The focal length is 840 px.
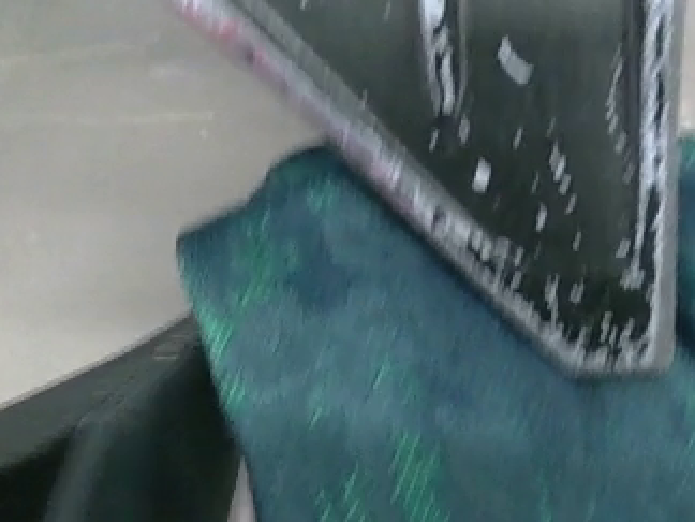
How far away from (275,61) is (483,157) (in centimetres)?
2.3

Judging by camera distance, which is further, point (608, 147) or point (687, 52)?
point (687, 52)

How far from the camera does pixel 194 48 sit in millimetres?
221

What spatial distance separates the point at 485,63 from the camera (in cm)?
8.2

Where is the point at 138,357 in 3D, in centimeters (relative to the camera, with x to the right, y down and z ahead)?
(-2.7, 1.2, 11.5)

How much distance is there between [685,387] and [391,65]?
45 mm

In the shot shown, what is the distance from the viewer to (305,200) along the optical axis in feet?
0.312

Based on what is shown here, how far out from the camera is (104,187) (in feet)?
0.729

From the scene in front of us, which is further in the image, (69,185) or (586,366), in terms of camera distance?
(69,185)

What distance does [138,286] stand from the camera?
0.709 feet

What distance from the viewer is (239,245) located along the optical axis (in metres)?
0.095

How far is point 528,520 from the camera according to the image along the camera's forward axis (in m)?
0.080

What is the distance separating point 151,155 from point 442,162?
148mm

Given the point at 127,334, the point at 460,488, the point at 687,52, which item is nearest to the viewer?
the point at 460,488

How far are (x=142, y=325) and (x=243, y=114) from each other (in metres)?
0.057

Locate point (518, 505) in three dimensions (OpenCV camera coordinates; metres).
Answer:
(0.016, 0.023, 0.081)

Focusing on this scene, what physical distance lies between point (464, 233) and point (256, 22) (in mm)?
30

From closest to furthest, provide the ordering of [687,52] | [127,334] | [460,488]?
[460,488]
[687,52]
[127,334]

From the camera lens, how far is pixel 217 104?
21.7cm

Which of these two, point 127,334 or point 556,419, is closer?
point 556,419

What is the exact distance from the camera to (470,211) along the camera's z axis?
86mm

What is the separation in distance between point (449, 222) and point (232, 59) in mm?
146

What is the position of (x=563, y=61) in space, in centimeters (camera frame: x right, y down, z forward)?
(2.2, -2.0, 8.1)
